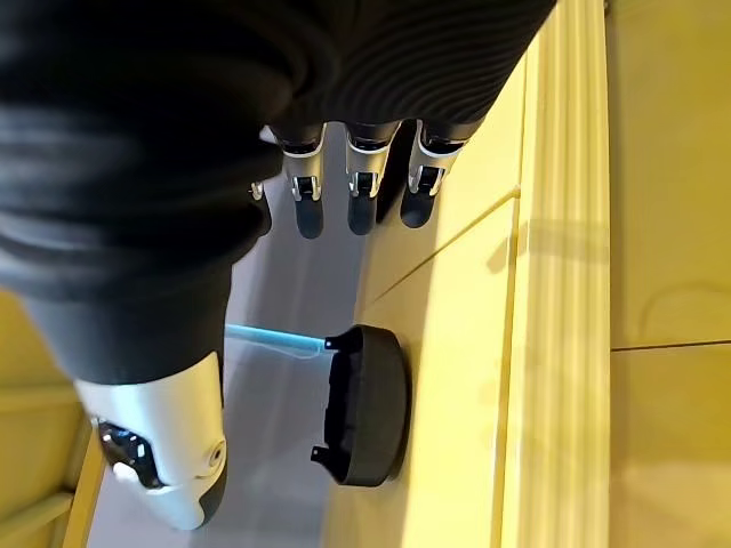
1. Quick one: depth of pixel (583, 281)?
0.182 m
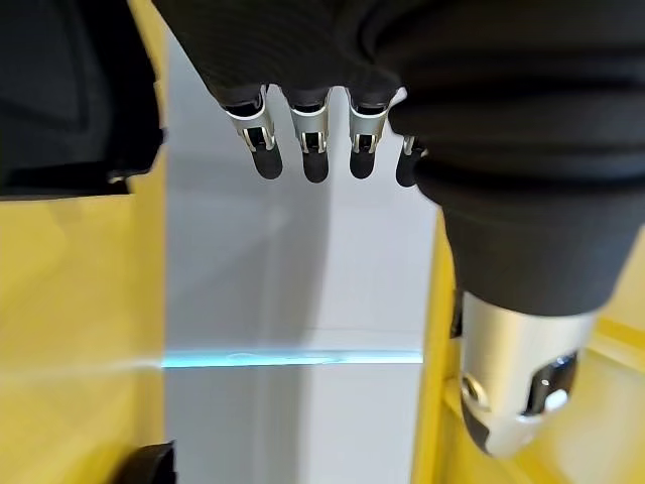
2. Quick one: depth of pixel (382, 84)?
0.085 m
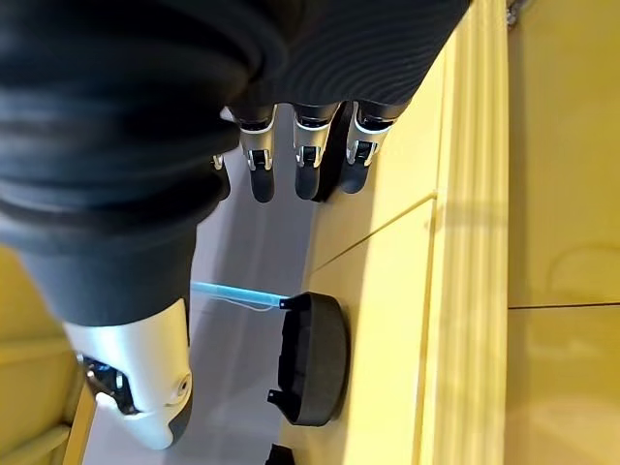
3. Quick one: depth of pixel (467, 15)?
0.237 m
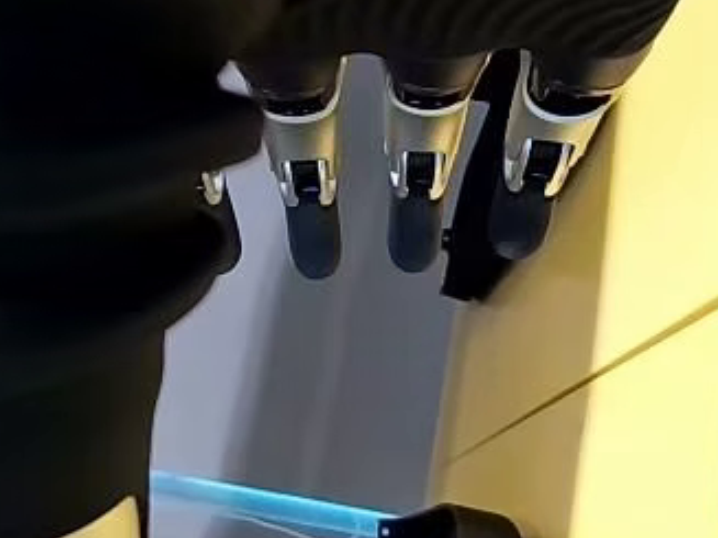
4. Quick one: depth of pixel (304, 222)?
0.178 m
